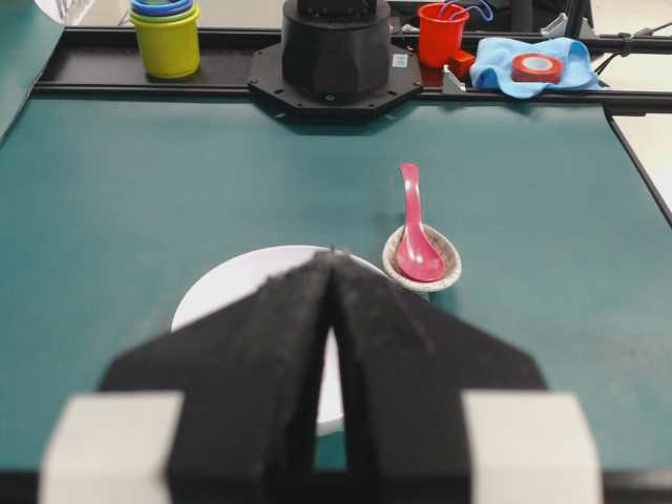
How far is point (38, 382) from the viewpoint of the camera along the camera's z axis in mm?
467

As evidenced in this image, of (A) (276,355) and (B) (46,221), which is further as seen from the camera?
(B) (46,221)

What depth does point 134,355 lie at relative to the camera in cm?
7.6

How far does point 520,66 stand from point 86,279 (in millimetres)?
596

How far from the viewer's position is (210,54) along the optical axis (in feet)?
3.095

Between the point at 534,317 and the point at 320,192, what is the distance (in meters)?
0.250

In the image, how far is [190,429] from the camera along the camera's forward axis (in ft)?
0.204

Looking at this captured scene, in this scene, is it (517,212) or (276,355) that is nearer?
(276,355)

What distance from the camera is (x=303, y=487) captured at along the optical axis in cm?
7.0

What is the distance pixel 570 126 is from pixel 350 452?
0.794 metres

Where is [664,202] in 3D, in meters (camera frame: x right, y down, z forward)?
(0.343, -0.046, 0.670)

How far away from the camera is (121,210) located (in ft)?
2.105

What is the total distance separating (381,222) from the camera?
0.638m

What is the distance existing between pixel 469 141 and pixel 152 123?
37.2 cm

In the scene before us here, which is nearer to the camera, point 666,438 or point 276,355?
point 276,355

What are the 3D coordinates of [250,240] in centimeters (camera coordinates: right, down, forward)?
(-6.7, -0.6, 61.0)

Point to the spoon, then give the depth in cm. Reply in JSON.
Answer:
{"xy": [413, 233], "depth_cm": 56.8}

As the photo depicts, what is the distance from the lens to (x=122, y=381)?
70 mm
